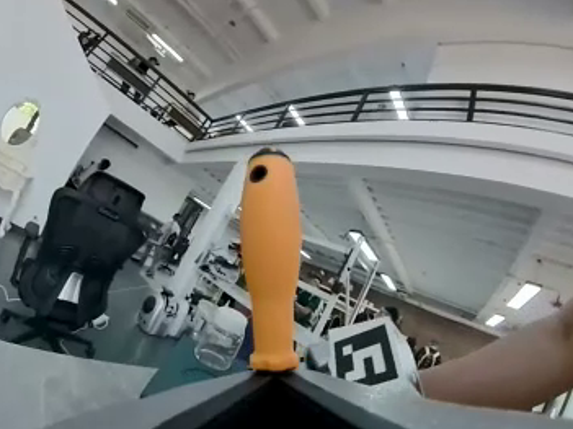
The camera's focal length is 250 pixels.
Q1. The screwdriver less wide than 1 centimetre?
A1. nope

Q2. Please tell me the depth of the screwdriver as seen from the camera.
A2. 10.7 centimetres

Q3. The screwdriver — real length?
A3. 10.4 centimetres

